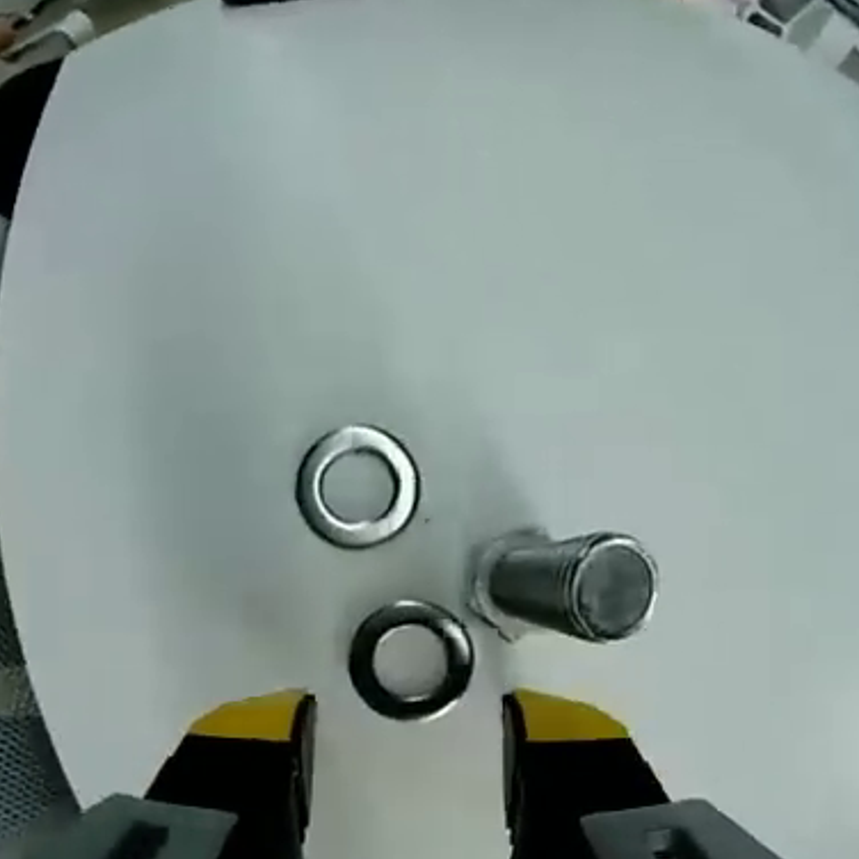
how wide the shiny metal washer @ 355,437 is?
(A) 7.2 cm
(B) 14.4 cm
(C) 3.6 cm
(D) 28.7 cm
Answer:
C
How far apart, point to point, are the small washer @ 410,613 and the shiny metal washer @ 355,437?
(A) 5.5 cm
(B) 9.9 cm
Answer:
A
